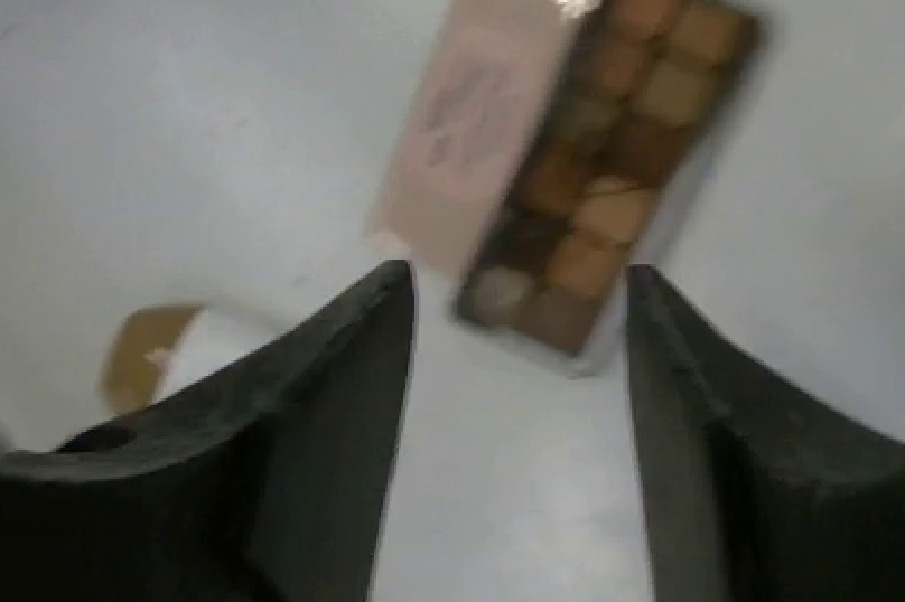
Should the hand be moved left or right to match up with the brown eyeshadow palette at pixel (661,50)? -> right
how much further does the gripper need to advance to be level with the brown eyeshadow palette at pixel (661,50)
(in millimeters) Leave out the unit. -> 117
